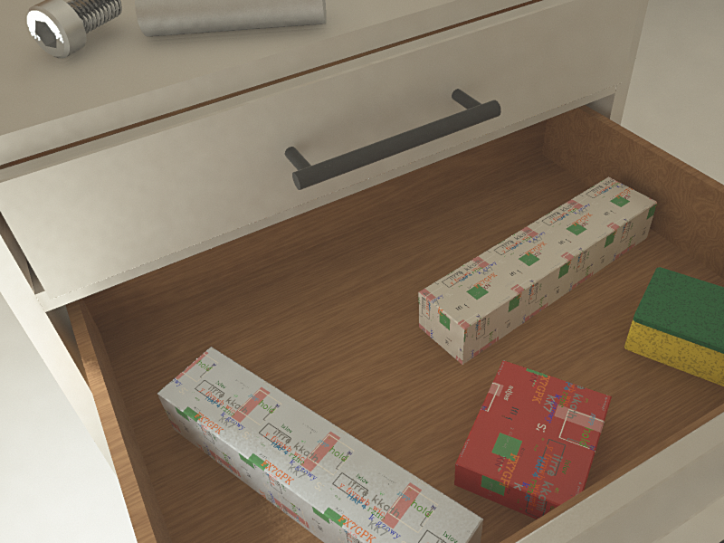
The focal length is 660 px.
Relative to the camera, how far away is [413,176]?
0.564 meters

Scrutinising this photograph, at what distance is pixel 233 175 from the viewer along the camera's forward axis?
0.395 m

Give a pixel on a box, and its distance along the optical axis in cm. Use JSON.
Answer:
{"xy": [533, 268], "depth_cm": 46.3}

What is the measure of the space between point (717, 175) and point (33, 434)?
1.111 metres

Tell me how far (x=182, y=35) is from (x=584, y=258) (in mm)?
314

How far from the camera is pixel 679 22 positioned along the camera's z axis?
5.074 ft

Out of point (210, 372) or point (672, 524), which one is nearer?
point (672, 524)

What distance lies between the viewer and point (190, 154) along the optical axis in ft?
1.222

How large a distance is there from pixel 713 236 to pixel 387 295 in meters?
0.246

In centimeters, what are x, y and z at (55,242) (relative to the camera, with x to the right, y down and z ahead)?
(-16.9, -1.6, 36.3)

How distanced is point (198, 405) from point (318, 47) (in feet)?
0.734

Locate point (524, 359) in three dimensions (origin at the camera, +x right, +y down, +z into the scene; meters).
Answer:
(0.112, 0.061, 0.452)

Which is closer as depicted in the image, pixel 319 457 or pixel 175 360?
pixel 319 457

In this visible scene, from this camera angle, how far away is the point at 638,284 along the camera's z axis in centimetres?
49.6

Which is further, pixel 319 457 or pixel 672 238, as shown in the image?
pixel 672 238

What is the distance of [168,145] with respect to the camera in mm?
363

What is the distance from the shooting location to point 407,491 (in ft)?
1.126

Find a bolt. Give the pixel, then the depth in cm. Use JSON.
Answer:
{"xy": [68, 23], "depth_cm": 37.5}

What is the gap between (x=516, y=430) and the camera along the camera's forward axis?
1.257 feet
